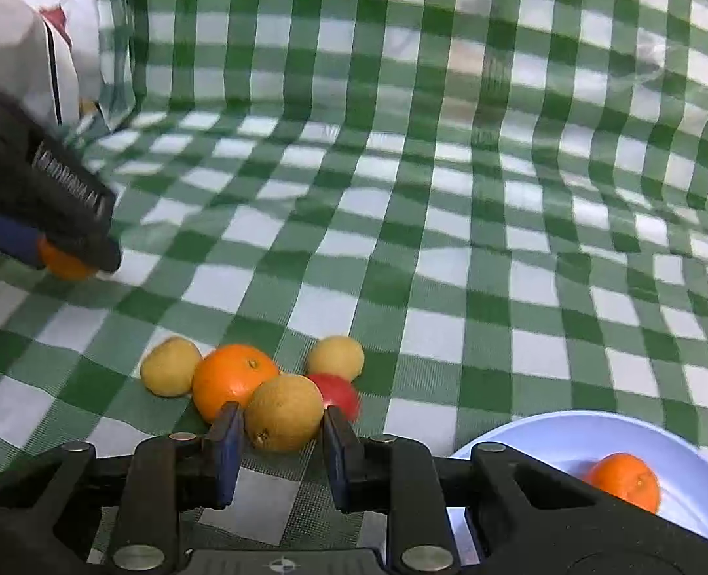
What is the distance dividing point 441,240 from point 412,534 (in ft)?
0.89

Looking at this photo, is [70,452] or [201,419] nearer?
[70,452]

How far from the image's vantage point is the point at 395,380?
0.767 ft

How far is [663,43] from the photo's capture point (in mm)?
359

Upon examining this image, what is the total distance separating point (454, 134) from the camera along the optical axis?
44.1 centimetres

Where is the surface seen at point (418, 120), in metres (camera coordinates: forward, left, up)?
(0.440, -0.063, 0.156)

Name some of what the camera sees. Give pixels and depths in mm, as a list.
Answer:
- tan round fruit (285, 413): 131 mm

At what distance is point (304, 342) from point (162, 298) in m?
0.08

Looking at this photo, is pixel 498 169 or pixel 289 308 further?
pixel 498 169

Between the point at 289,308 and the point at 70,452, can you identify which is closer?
the point at 70,452

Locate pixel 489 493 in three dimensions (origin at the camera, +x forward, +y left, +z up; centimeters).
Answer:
(7.8, -2.5, -3.5)

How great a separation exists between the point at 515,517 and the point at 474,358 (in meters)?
0.18

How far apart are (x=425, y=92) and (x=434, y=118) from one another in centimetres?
2.7

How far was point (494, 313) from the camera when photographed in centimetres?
27.1

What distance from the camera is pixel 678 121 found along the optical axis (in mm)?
387

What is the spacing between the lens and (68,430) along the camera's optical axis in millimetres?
179

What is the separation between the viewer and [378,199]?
0.35 metres

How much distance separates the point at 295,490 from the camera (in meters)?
0.18
